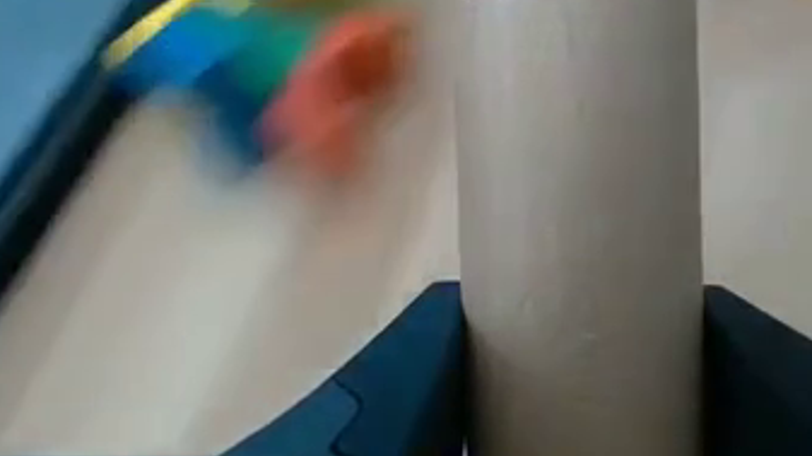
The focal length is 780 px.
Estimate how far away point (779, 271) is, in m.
0.277
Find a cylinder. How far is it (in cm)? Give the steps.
Location: (579, 49)
Endpoints: (461, 253), (700, 248)
Size in pixels = √((700 - 461)² + (253 - 248)²) = 239 px
True size ≈ 2.8 cm
Distance from the camera = focal length · true size / size in pixels = 780 · 2.8 / 239 = 9.1 cm
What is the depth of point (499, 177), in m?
0.086
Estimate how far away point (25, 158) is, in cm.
31.1
